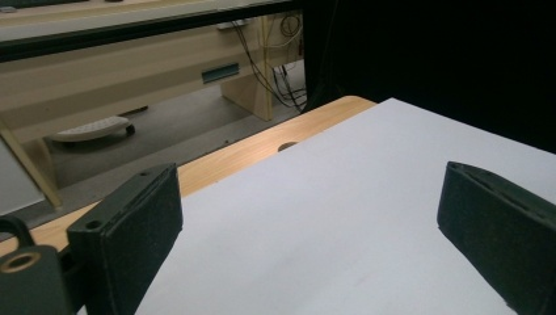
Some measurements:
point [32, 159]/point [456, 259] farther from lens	Point [32, 159].
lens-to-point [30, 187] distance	45.2in.
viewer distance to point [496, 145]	16.9in.
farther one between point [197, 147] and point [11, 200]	Point [197, 147].
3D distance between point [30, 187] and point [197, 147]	29.0in.
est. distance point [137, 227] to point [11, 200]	58.5in.
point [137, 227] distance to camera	2.7in.
